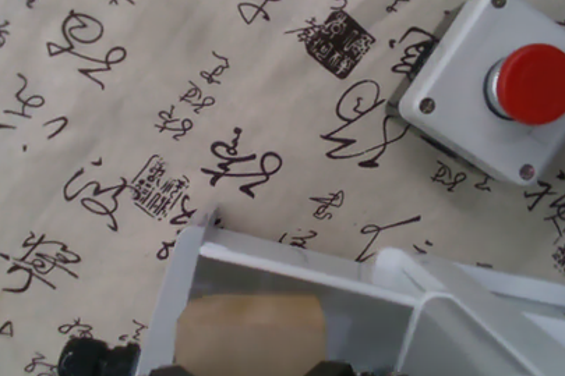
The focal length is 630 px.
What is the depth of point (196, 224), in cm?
34.8
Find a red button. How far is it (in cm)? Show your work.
Location: (539, 73)
Opposite edges: (529, 124), (545, 45)
Apparent size = √((545 − 529)² + (124 − 45)²) = 81 px
True size ≈ 3.2 cm
Depth = focal length × true size ÷ apparent size = 630 × 3.2 ÷ 81 = 24.9 cm
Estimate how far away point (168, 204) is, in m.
0.348
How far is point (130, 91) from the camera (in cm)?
33.8
